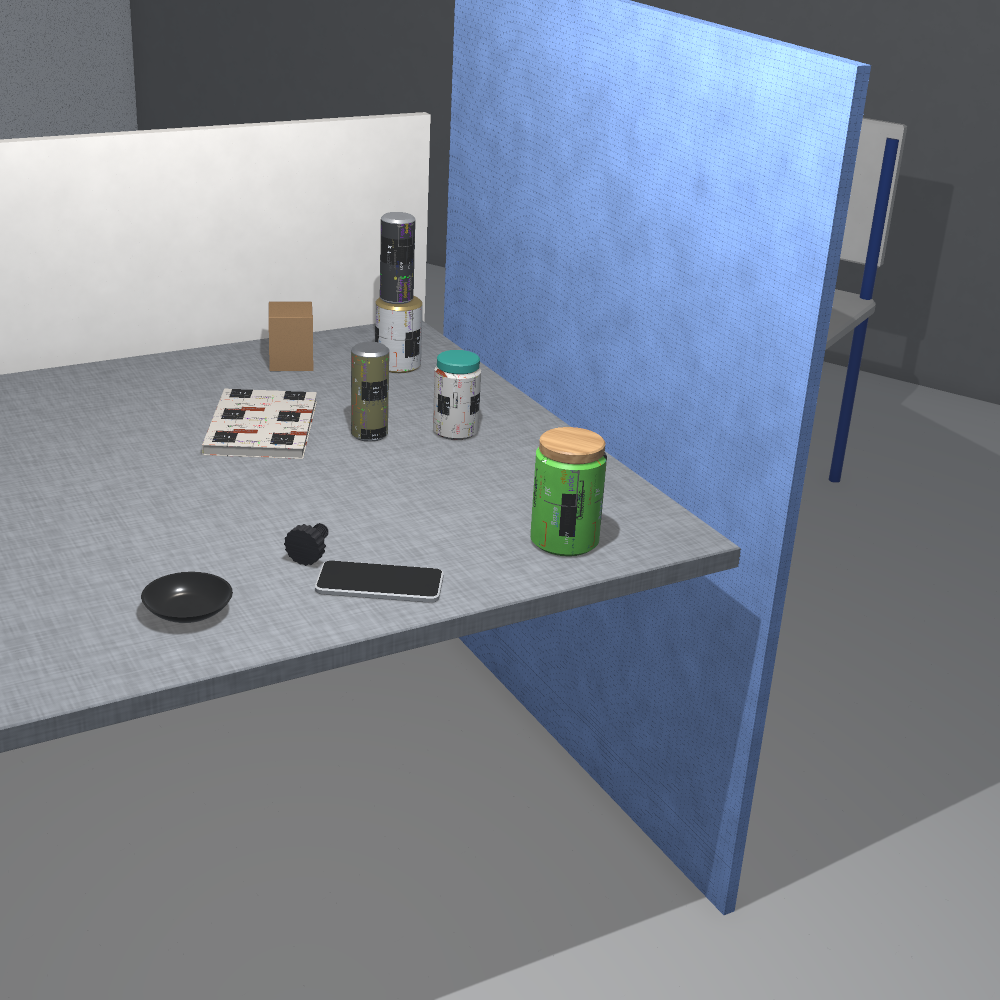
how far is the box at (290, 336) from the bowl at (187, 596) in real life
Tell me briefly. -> Roughly 0.71 m in a straight line.
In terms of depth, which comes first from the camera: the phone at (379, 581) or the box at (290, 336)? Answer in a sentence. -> The phone is closest.
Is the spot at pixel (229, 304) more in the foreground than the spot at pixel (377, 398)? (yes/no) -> No.
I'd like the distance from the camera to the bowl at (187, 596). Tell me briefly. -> Roughly 1.65 m from the viewpoint.
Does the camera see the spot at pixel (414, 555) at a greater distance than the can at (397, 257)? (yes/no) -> No.
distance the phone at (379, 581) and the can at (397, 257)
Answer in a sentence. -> They're about 0.70 m apart.
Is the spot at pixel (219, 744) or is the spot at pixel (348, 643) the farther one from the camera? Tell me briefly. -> The spot at pixel (219, 744), by depth.
